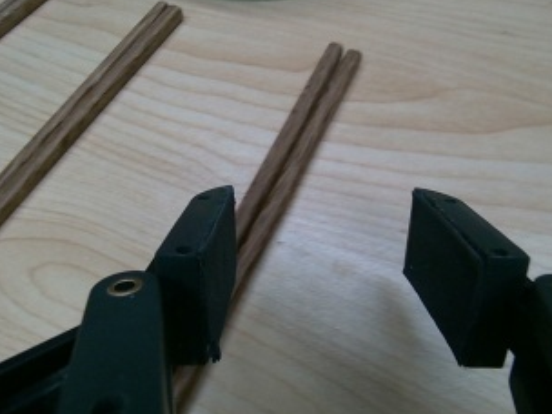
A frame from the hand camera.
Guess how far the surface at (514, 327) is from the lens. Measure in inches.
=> 2.7 in.
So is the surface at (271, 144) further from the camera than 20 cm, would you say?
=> No.
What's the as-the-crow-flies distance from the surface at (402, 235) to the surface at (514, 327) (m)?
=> 0.059 m.
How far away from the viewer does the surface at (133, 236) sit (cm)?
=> 13.6 cm.
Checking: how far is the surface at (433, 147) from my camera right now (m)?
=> 0.143 m.
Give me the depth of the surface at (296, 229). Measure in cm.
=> 13.1 cm.
